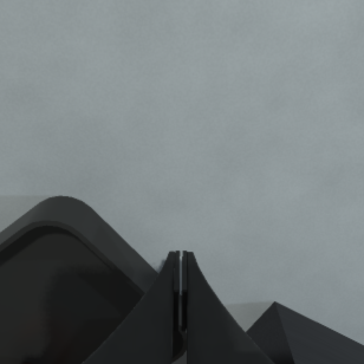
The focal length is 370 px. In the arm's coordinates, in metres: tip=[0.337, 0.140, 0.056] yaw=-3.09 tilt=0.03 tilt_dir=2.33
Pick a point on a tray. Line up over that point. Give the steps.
Tray: pixel (23, 301)
Spot straight below the gripper: (180, 233)
Gap right in the picture: about -0.065 m
Gap up in the picture: about -0.033 m
Picture right, in the arm's axes = (cos(yaw), sin(yaw)) = (cos(-3.09), sin(-3.09)) = (-0.999, -0.052)
Picture up, in the arm's axes = (-sin(yaw), cos(yaw)) = (0.052, -0.999)
Move = gap right * picture right + gap up * picture up = -0.065 * (-0.999, -0.052) + (-0.033) * (0.052, -0.999) = (0.063, 0.036) m
New position = tip + move = (0.337, 0.140) + (0.063, 0.036) = (0.400, 0.176) m
Length of the move = sqrt(0.063^2 + 0.036^2) = 0.073 m
Lined up already (within 0.02 m)? 0.073 >= 0.02, so no
